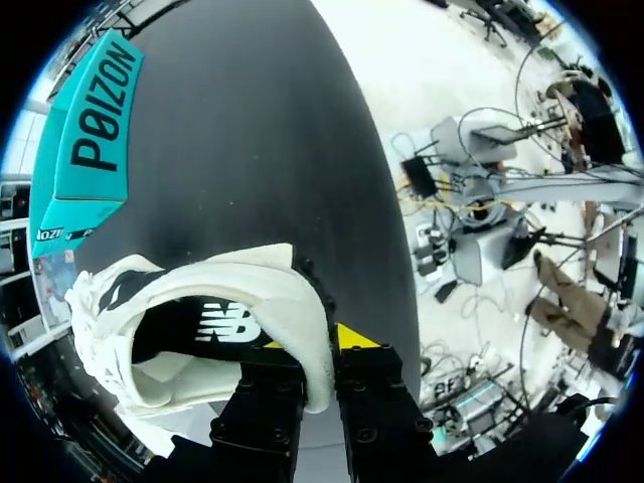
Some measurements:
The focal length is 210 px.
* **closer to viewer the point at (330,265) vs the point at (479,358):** the point at (330,265)
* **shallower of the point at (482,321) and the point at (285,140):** the point at (285,140)
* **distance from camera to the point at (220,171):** 9.4 inches
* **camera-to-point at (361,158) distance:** 9.6 inches
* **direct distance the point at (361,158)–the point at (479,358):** 69.9 inches
